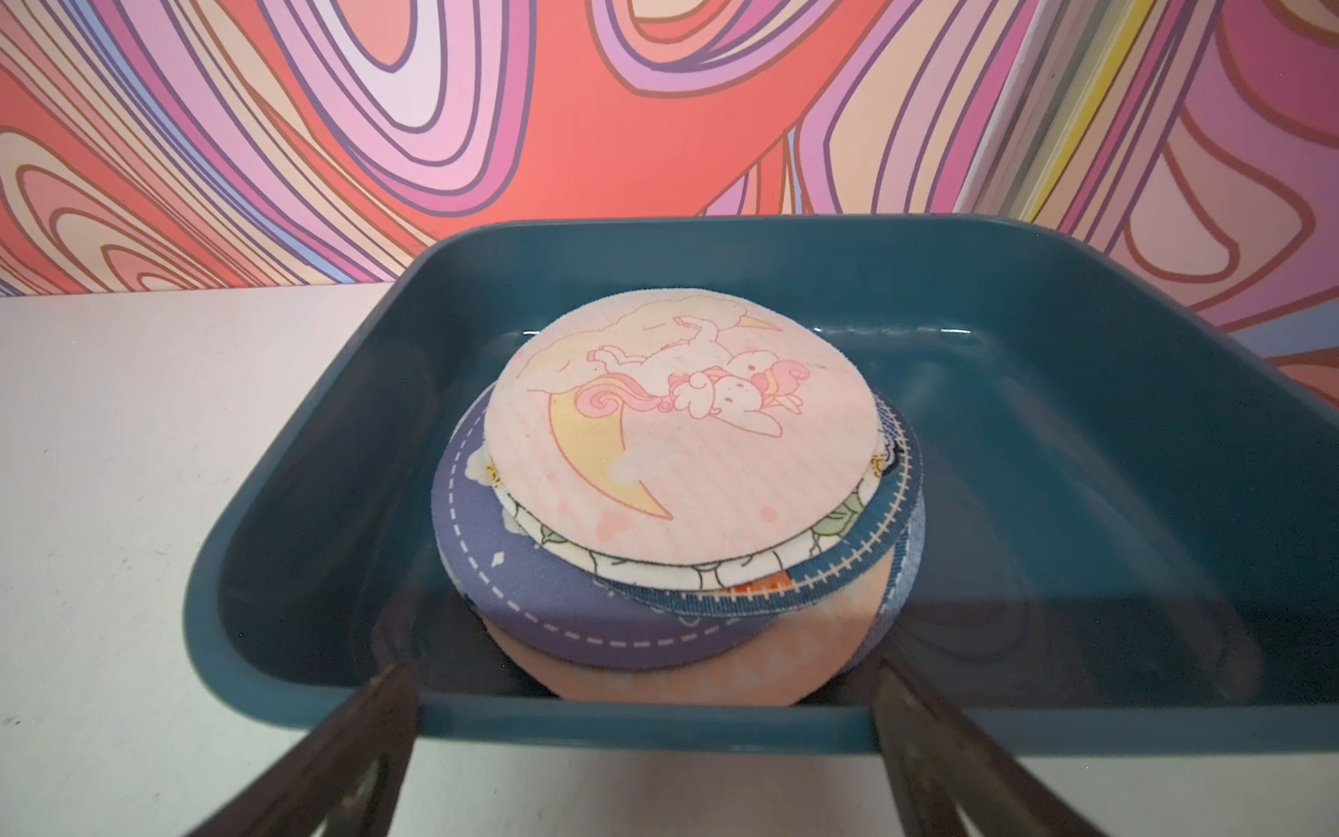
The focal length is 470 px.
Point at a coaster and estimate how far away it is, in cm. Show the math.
Position in the image: (681, 425)
Opposite edges: (492, 398), (869, 456)
Apparent span = sqrt((869 - 492)^2 + (456 - 398)^2) = 381 px
True span: about 16.7 cm
Distance = focal length * true span / apparent span = 470 * 16.7 / 381 = 20.6 cm
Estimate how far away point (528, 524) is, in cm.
17.5
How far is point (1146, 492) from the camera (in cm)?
20.3
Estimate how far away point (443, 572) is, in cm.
19.6
